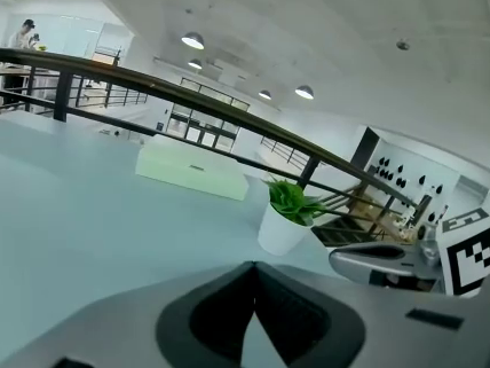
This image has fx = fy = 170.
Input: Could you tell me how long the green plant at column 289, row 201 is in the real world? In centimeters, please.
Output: 10.7 cm
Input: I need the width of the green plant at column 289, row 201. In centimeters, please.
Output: 6.4 cm
